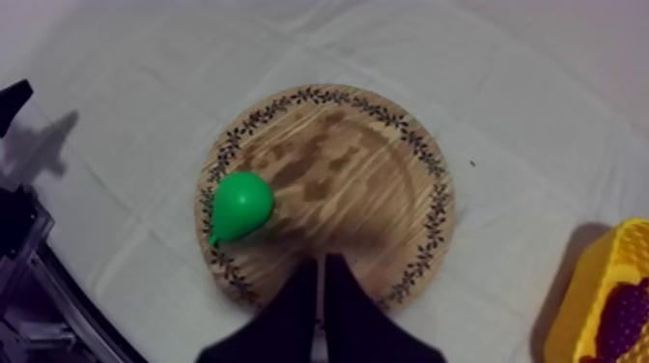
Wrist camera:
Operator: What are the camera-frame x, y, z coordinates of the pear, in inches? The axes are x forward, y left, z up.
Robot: (15.3, 4.0, -0.9)
